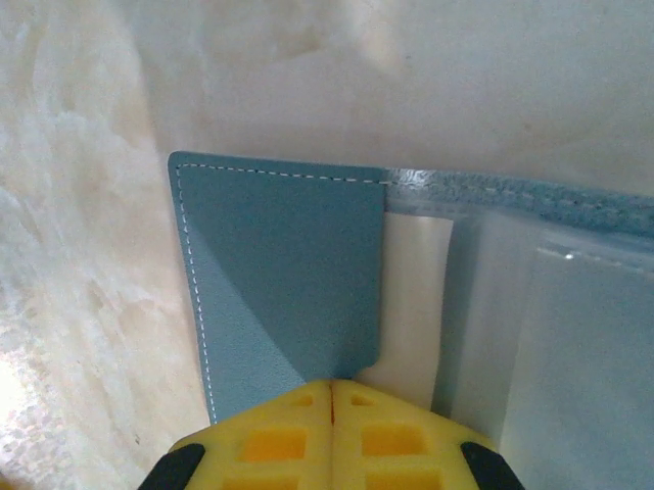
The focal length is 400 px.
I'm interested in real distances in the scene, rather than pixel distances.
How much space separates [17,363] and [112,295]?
18.3 centimetres

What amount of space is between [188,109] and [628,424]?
11.6cm

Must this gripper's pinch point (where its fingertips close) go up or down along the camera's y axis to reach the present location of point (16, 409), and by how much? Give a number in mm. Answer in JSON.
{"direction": "down", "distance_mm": 89}

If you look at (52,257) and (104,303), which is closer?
(104,303)

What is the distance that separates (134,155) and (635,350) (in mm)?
136

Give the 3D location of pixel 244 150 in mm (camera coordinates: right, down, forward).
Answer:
(-20, -24, 99)

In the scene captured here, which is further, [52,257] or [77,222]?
[52,257]

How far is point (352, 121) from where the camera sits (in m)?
0.080

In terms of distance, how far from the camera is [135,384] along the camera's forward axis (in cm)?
17.0

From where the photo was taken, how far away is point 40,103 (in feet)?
0.520

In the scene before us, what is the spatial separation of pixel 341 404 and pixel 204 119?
0.078 m

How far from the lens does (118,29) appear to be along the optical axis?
117mm

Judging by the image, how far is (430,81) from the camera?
0.069 metres

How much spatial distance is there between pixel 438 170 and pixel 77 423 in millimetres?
256

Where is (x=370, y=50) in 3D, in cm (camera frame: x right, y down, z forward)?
(0.8, -3.7, 7.4)

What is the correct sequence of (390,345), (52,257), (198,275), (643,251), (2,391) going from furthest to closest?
(2,391) → (52,257) → (198,275) → (390,345) → (643,251)

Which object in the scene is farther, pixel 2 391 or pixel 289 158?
pixel 2 391

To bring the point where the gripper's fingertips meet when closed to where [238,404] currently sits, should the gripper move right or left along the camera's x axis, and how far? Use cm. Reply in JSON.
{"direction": "left", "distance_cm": 2.6}

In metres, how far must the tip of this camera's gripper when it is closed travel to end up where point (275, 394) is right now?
0.018

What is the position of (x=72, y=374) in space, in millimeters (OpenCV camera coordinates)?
(-138, 67, 215)

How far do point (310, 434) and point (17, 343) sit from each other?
11.17 inches

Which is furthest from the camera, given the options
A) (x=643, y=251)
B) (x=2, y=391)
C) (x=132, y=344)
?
(x=2, y=391)

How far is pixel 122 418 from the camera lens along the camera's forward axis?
188mm

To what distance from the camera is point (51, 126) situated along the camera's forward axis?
15.8 cm

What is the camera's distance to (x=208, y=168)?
96mm

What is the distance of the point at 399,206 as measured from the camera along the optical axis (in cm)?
7.6

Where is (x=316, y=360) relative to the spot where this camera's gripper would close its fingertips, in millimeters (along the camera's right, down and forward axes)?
(-3, -9, 1)
